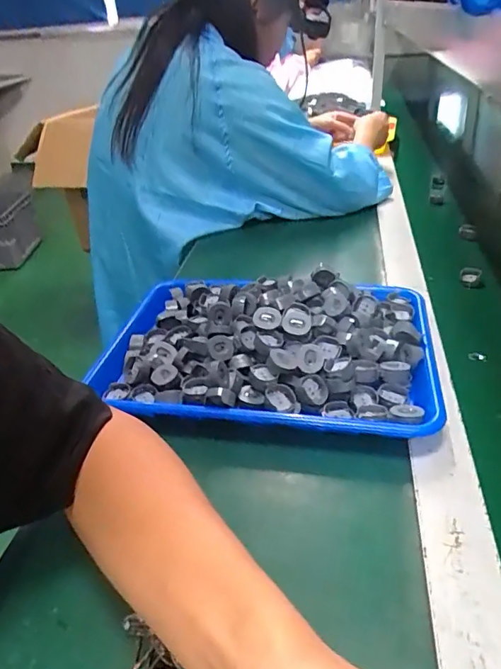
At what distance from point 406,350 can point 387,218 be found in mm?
496

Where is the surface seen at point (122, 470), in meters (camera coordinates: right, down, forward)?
(-0.079, 0.084, 0.315)

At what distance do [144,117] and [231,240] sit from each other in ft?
0.82

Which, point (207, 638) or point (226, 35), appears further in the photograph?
point (226, 35)

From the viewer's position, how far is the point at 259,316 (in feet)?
1.68

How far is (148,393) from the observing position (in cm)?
49.8

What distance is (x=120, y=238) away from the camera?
995 millimetres

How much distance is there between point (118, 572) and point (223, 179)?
71.6cm

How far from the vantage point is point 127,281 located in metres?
1.06

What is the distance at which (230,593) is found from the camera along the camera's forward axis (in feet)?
0.73

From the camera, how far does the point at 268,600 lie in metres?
0.21

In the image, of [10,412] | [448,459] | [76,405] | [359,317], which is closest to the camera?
[10,412]

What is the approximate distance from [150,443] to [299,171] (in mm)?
658

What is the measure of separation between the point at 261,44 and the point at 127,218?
1.311ft

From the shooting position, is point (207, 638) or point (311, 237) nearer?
point (207, 638)

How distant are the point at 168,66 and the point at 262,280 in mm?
461

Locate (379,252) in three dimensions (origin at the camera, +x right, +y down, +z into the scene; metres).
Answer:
(0.200, -0.127, 0.790)

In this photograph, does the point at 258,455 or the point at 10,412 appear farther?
the point at 258,455

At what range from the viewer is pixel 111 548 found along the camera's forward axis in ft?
0.96

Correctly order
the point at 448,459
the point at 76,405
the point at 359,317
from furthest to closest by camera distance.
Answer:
the point at 359,317, the point at 448,459, the point at 76,405

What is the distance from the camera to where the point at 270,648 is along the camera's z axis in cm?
18.9

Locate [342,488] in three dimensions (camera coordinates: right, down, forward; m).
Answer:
(0.074, 0.124, 0.410)

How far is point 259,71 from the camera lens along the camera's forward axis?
85.6 cm
